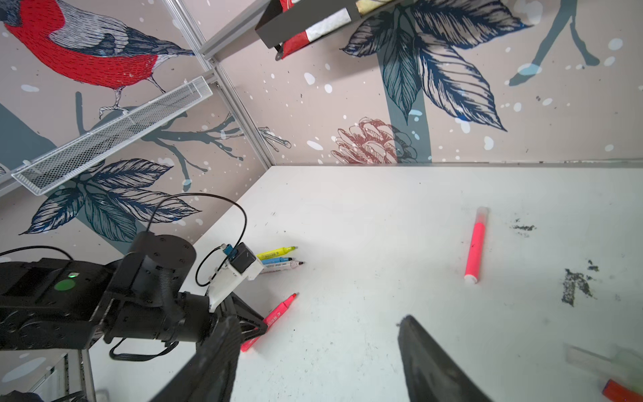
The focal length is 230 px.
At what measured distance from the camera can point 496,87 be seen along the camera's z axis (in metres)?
0.411

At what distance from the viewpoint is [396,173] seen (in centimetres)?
55.7

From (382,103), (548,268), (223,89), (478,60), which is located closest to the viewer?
(548,268)

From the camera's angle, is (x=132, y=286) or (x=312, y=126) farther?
(x=312, y=126)

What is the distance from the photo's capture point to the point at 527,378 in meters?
0.232

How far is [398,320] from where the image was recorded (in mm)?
320

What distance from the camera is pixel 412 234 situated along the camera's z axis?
1.351 feet

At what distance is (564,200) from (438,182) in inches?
7.25

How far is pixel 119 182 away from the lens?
2.046 feet

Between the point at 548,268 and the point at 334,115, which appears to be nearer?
the point at 548,268

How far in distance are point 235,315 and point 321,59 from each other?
55.5cm

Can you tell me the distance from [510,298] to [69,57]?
98.1cm

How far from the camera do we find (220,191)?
0.834m

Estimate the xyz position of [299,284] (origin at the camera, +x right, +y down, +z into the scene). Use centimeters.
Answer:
(-4.1, 15.6, 43.5)

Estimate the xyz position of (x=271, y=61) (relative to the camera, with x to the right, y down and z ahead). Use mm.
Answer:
(-142, -368, 651)

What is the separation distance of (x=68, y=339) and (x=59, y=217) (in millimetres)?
494

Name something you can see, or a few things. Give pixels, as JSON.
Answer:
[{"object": "clear cap", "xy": [587, 358]}]

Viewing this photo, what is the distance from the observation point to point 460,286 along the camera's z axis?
0.318 meters
